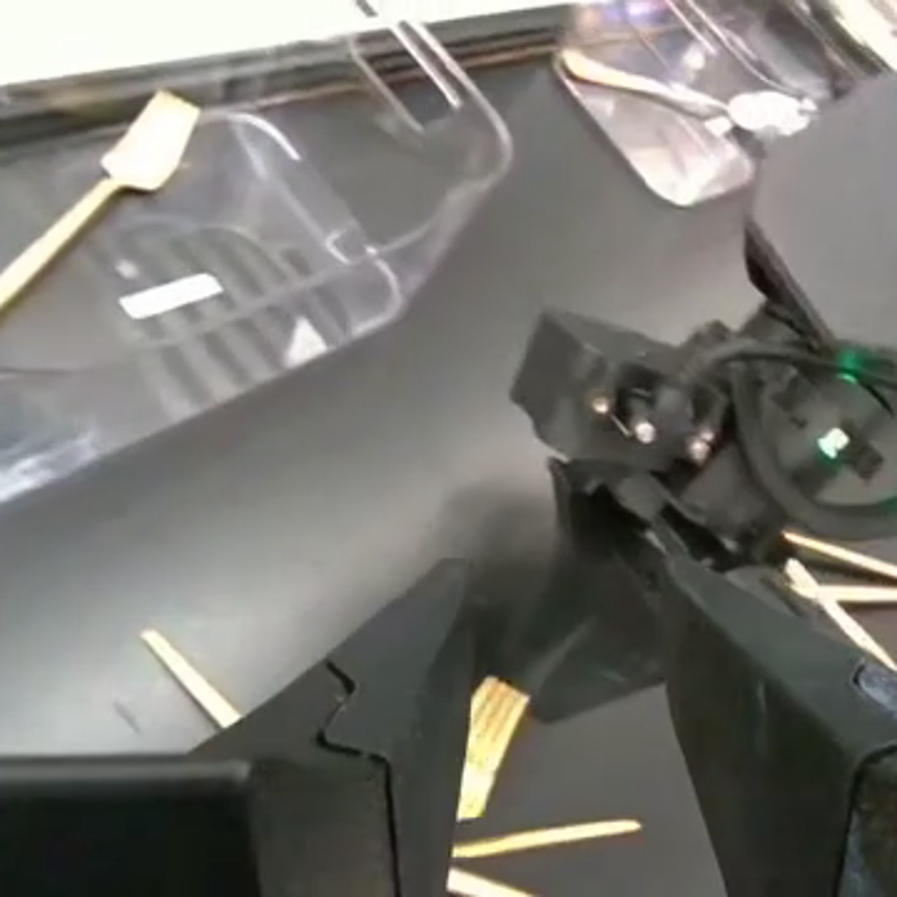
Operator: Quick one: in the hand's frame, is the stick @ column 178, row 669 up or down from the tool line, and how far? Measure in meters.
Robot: 0.117 m down
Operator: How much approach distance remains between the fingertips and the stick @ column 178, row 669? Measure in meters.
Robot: about 0.152 m
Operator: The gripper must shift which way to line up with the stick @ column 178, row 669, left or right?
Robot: left
